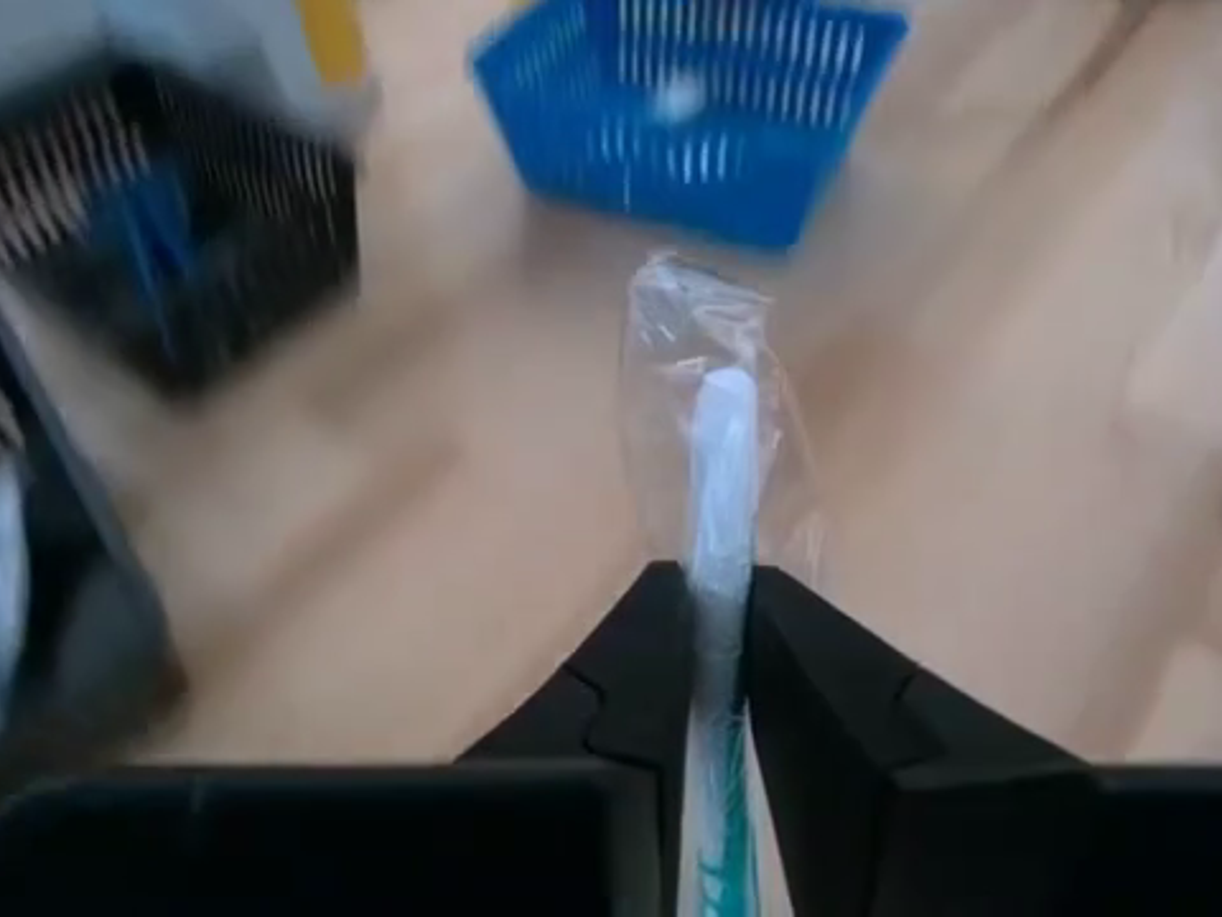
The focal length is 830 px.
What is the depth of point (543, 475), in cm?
27.3
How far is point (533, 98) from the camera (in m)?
0.318
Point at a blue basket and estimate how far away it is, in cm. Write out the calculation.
Location: (724, 174)
Opposite edges: (477, 78), (855, 134)
Size in pixels = sqrt((855 - 477)^2 + (134 - 78)^2) = 382 px
True size: about 14.9 cm
Depth = focal length * true size / size in pixels = 830 * 14.9 / 382 = 32.4 cm
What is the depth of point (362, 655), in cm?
23.6
